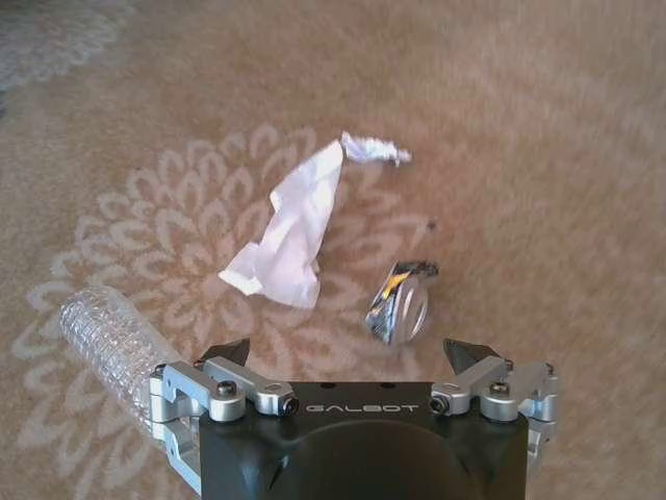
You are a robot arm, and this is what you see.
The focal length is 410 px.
viewer distance to the point at column 449, row 105:
49.2cm
farther from viewpoint the point at column 46, row 163 vs the white paper scrap at column 291, row 231:
the point at column 46, row 163
the point at column 69, row 16 depth:
72.7cm
closest to lens, the point at column 288, row 49 or the point at column 305, row 271:
the point at column 305, row 271
the point at column 604, row 281 depth value:
36.7cm
